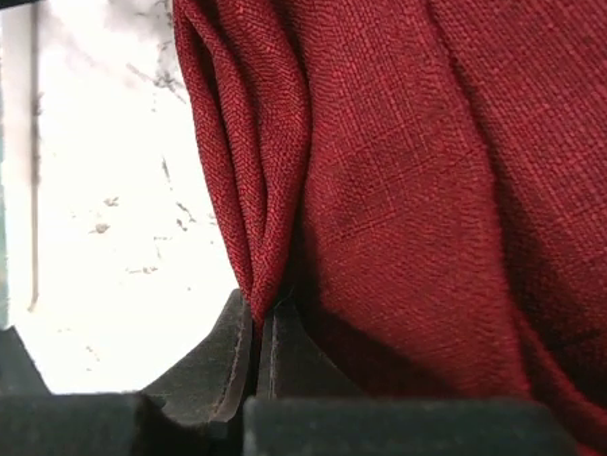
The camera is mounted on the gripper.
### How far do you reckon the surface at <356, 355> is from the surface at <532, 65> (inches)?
2.7

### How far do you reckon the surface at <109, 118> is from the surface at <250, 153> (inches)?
4.2

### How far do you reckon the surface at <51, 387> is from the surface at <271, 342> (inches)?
12.3

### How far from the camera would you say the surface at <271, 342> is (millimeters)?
103

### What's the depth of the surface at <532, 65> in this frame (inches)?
3.4

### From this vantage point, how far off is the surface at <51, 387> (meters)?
0.354

